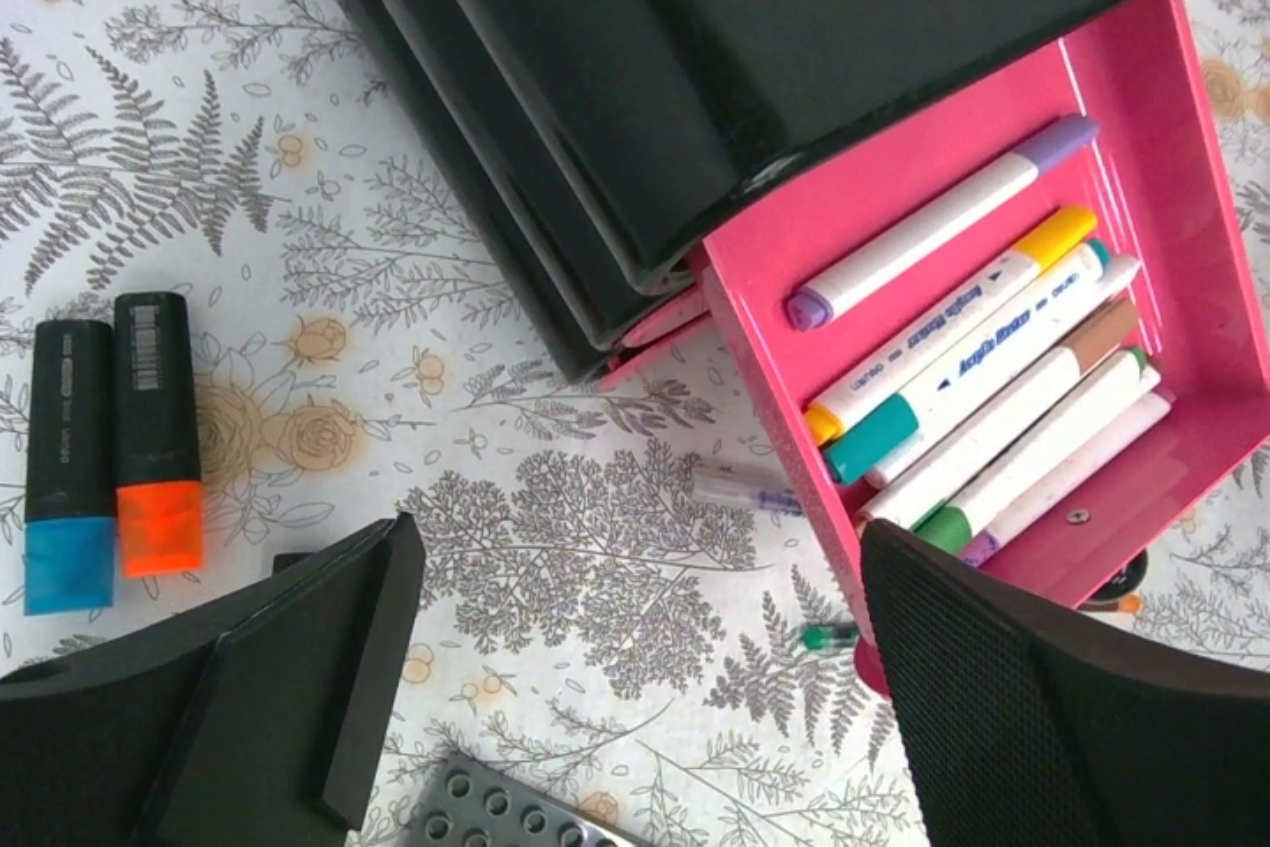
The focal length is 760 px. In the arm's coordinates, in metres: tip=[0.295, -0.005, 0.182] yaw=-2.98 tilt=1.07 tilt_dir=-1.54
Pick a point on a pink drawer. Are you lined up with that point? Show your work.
Pink drawer: at (1193, 194)
Spot straight below the gripper: (543, 548)
Gap right in the picture: about 0.186 m
Gap up in the picture: about 0.109 m
Picture right, in the arm's axes = (cos(yaw), sin(yaw)) = (cos(-2.98), sin(-2.98)) = (-0.987, -0.161)
Picture up, in the arm's axes = (-sin(yaw), cos(yaw)) = (0.161, -0.987)
Move = gap right * picture right + gap up * picture up = 0.186 * (-0.987, -0.161) + 0.109 * (0.161, -0.987) = (-0.166, -0.138) m
Target = tip + move = (0.295, -0.005) + (-0.166, -0.138) = (0.129, -0.143) m
Distance to move = sqrt((-0.166)^2 + (-0.138)^2) = 0.216 m
Lined up (within 0.02 m)? 0.216 >= 0.02, so no
